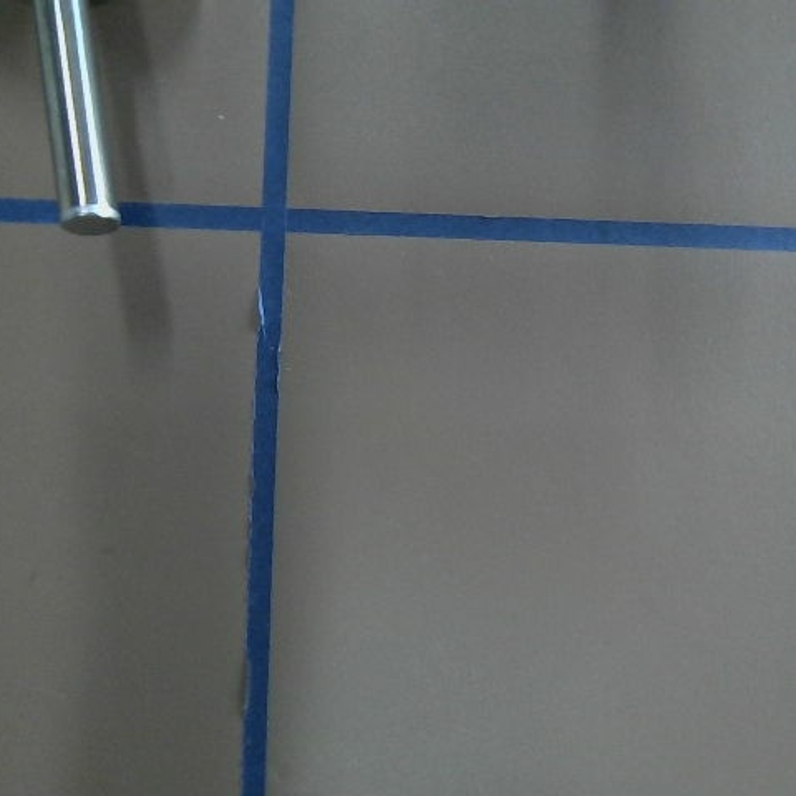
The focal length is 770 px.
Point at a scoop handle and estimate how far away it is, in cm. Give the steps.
Location: (75, 110)
Edges: (49, 120), (101, 112)
Apparent span = sqrt((101 - 49)^2 + (120 - 112)^2) = 53 px
Physical span: about 1.7 cm
Depth = focal length * physical span / apparent span = 770 * 1.7 / 53 = 24.7 cm
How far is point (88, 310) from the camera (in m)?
0.32
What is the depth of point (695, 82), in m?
0.33
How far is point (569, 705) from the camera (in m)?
0.32
